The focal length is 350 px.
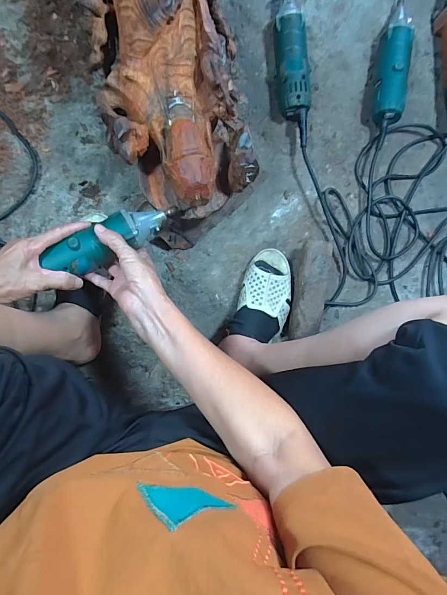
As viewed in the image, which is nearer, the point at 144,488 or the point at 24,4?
the point at 144,488

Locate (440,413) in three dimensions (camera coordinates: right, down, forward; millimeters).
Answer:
(170, 91, 269)

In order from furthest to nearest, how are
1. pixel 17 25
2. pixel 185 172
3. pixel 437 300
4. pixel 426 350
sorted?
1. pixel 17 25
2. pixel 185 172
3. pixel 437 300
4. pixel 426 350

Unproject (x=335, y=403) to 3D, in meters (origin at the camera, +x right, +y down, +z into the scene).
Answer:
(0.106, 0.100, 0.323)

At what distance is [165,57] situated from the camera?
0.442 meters

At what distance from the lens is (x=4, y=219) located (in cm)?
57.0

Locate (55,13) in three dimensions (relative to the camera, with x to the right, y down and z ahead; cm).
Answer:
(-27.0, -45.7, 57.2)

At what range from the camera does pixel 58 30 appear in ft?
1.885

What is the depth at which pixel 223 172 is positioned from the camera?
526mm

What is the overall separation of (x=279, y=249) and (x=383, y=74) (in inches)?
13.19

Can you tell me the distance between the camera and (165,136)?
470mm

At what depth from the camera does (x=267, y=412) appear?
338mm

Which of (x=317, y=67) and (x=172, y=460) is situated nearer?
(x=172, y=460)

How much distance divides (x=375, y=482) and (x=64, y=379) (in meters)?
0.312

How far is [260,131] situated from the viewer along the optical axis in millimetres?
619

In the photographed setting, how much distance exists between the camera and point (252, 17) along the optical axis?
24.06 inches

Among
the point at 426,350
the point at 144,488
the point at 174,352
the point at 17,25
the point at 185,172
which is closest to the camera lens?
the point at 144,488

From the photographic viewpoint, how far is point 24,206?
0.573m

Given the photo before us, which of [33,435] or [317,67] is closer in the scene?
[33,435]

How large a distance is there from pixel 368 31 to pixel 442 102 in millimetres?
184

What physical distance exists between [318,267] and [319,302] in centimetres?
5.8

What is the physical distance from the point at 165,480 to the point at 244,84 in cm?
62.3

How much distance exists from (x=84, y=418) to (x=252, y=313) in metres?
0.305
